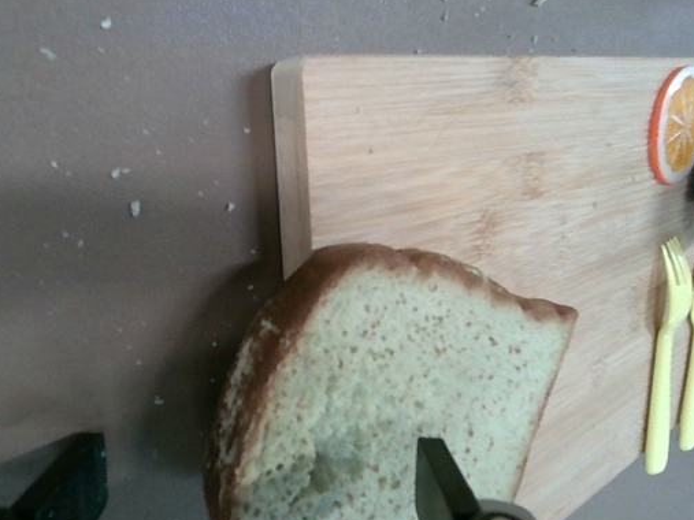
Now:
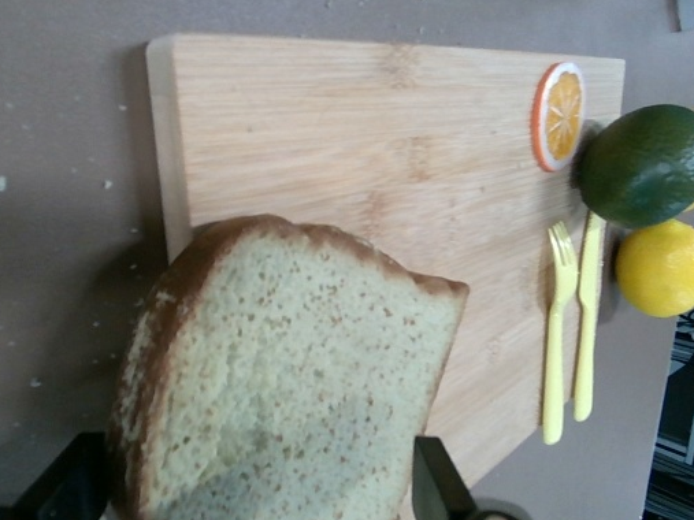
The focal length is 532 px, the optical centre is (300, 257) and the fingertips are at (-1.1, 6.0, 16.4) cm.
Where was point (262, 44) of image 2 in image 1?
[385, 63]
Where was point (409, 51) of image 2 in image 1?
[528, 63]
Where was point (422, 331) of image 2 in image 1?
[527, 360]
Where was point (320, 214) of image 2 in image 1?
[433, 235]
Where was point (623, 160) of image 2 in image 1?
out of view
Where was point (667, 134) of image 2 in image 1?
out of view
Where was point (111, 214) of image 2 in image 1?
[232, 236]
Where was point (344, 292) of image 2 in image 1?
[449, 322]
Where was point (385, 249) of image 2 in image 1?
[494, 272]
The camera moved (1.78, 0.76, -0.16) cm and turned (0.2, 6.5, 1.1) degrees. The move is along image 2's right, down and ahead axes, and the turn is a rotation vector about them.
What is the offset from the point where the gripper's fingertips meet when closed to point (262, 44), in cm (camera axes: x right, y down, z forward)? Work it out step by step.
Same point in image 1: (385, 63)
Lens distortion: small
Without the rotation = (385, 63) rotated by (-0.2, -6.5, -1.1) degrees = (320, 66)
Disparity in x = 320 - 262 = 58 px
Pixels from centre = 320 - 300 = 20 px
Depth = (focal length * move right - pixels from centre * move ahead) / disparity = (532 * 1.78 - 20 * (-0.16)) / 58 = (946.96 - (-3.2)) / 58 = 950.16 / 58 = 16.4 cm
Right of the camera = (x - centre x) * depth / focal length = (262 - 300) * 16.4 / 532 = -1.2 cm
Down from the camera = (y - centre y) * depth / focal length = (44 - 257) * 16.4 / 532 = -6.6 cm
From the fingertips = (right, down, depth) - fingertips = (-1.2, -6.6, 16.4) - (-1.1, 6.0, 16.4) = (-0.1, -12.6, 0.0) cm
Would closing now pinch that exact spot? no
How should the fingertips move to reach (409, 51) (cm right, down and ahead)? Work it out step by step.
Same point in image 1: (528, 63)
Lens distortion: small
Without the rotation = (528, 63) rotated by (-0.2, -6.5, -1.1) degrees = (456, 69)
Disparity in x = 456 - 409 = 47 px
Pixels from centre = 456 - 300 = 156 px
Depth = (focal length * move right - pixels from centre * move ahead) / disparity = (532 * 1.78 - 156 * (-0.16)) / 47 = (946.96 - (-24.96)) / 47 = 971.92 / 47 = 20.7 cm
Right of the camera = (x - centre x) * depth / focal length = (409 - 300) * 20.7 / 532 = 4.2 cm
Down from the camera = (y - centre y) * depth / focal length = (51 - 257) * 20.7 / 532 = -8.0 cm
From the fingertips = (right, down, depth) - fingertips = (4.2, -8.0, 20.7) - (-1.1, 6.0, 16.4) = (5.3, -14.0, 4.3) cm
Would closing now pinch that exact spot? no
